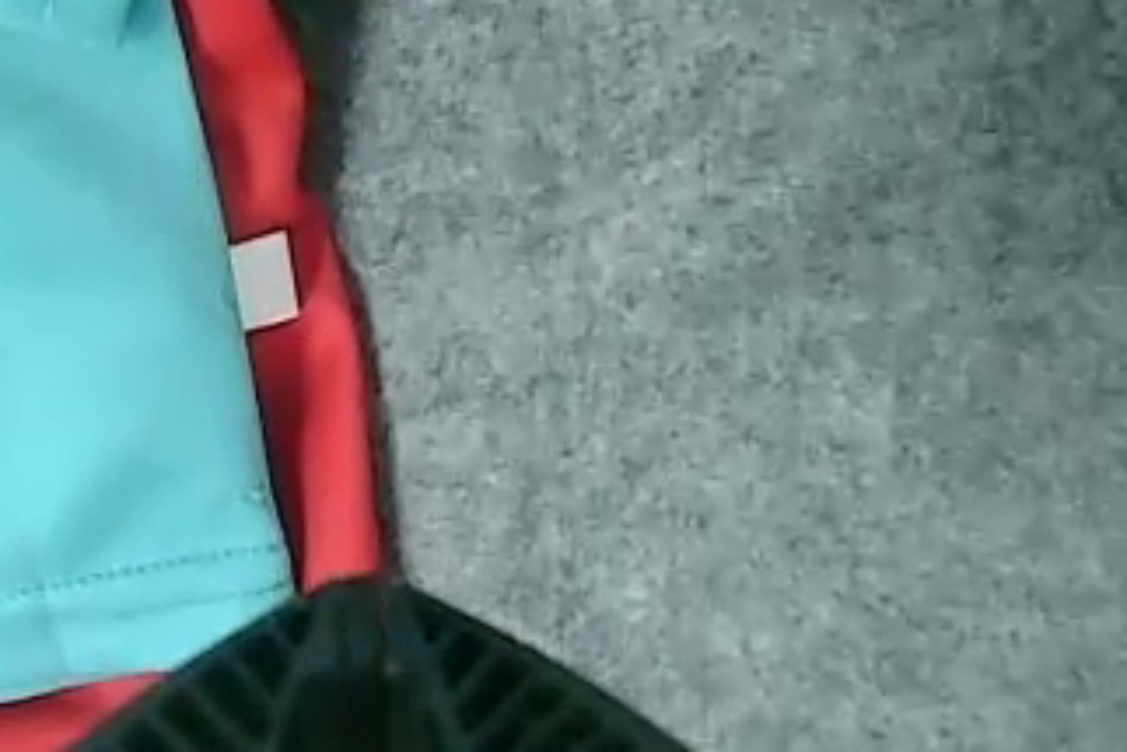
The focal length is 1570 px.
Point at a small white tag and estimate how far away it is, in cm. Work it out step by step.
Pixel: (257, 260)
Edges: (258, 238), (272, 328)
Span in pixels = √((272 − 258)² + (328 − 238)²) = 91 px
Real span ≈ 1.4 cm
Distance = focal length × real span ÷ span in pixels = 1570 × 1.4 ÷ 91 = 24.2 cm
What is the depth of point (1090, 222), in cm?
22.2
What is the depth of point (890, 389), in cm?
23.0
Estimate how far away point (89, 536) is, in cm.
23.5
